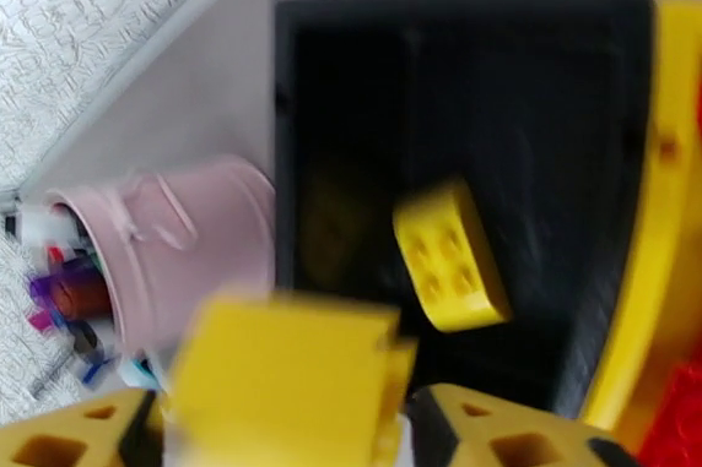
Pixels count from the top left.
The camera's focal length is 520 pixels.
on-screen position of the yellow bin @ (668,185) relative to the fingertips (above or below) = above
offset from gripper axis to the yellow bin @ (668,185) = 8.1 cm right; 3.7 cm up
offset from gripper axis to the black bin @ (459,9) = 3.9 cm right; 6.2 cm up
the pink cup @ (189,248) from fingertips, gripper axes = 5.1 cm left; 6.1 cm down; 13.3 cm forward
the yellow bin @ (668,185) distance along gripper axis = 2.2 cm
